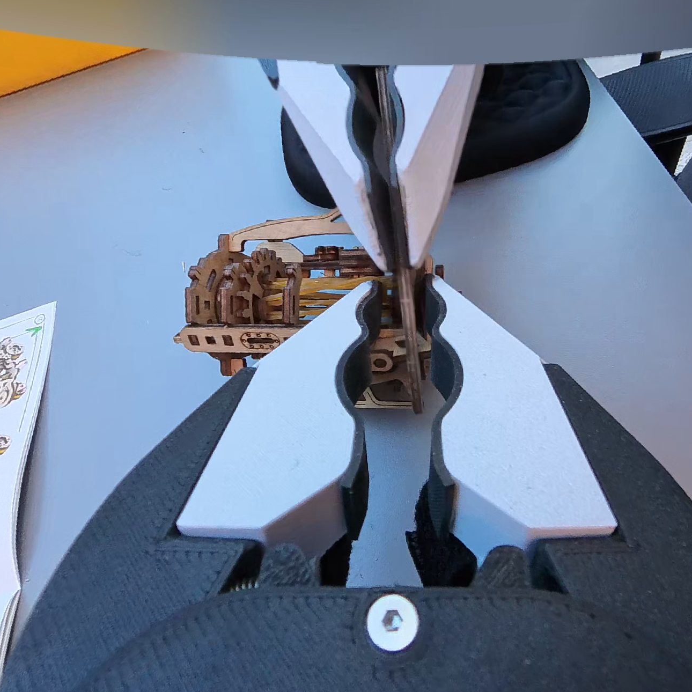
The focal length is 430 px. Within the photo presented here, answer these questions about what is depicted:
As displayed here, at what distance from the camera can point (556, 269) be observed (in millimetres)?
198

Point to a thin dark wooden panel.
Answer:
[412, 341]

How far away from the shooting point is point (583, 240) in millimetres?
199

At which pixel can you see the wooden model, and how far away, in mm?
[248, 303], 157 mm

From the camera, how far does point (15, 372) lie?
0.883ft

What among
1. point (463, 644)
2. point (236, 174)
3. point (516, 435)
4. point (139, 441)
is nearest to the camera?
point (463, 644)

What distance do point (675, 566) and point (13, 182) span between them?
44.2 centimetres

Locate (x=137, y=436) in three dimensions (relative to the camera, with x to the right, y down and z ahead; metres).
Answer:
(-0.097, 0.042, 0.229)

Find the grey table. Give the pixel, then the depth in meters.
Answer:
[86, 169], 0.337 meters

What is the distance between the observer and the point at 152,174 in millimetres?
315

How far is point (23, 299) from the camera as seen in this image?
29.5 centimetres

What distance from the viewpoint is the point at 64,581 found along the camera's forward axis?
66 millimetres

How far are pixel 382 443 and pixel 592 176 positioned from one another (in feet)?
0.588

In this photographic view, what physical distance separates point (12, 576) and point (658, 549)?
0.252m

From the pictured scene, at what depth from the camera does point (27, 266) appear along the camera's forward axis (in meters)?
0.308

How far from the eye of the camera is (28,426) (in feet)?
0.804

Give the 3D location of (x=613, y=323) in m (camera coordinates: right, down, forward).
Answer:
(0.122, -0.011, 0.179)

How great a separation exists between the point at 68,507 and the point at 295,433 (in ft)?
0.630

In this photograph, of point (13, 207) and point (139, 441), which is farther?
point (13, 207)

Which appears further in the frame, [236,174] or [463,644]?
[236,174]
